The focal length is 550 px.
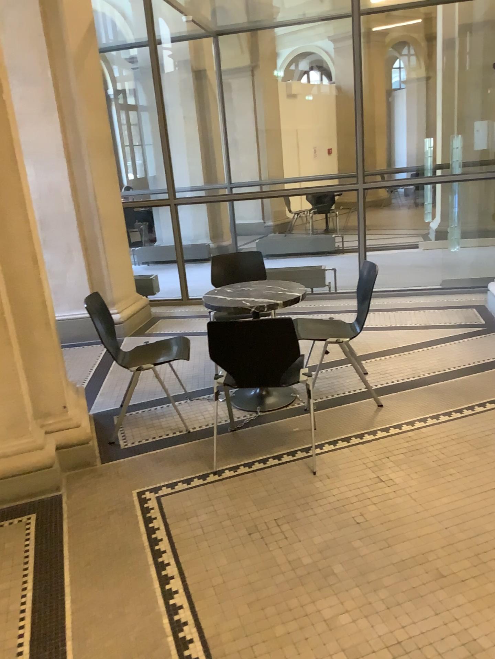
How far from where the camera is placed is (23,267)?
2.70 meters

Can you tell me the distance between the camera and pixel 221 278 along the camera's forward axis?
168 inches

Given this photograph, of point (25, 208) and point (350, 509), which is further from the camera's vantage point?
point (25, 208)

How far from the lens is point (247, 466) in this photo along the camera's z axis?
2795mm

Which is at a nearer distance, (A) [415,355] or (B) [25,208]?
(B) [25,208]

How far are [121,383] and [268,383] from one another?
178cm

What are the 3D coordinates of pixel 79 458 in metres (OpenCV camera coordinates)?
(-0.87, 0.71, 2.87)

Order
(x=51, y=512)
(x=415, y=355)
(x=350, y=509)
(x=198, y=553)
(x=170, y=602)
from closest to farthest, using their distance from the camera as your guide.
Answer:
(x=170, y=602) → (x=198, y=553) → (x=350, y=509) → (x=51, y=512) → (x=415, y=355)

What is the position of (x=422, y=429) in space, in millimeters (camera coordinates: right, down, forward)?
(964, 589, 2996)

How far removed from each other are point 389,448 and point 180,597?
135cm

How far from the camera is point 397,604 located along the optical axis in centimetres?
187

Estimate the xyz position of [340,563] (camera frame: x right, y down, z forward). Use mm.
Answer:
(356, 915, 2076)

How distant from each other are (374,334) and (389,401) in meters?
1.26

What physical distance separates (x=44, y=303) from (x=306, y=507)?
1641mm

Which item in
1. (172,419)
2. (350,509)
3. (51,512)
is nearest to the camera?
(350,509)

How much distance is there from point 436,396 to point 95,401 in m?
2.27

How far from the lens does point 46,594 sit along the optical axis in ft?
6.78

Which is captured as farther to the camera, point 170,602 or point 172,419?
point 172,419

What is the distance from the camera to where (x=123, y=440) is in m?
3.20

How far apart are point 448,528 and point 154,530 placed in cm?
122

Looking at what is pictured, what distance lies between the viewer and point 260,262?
14.4 feet

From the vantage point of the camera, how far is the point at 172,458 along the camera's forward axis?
9.69ft

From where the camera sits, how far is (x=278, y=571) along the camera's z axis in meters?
2.07
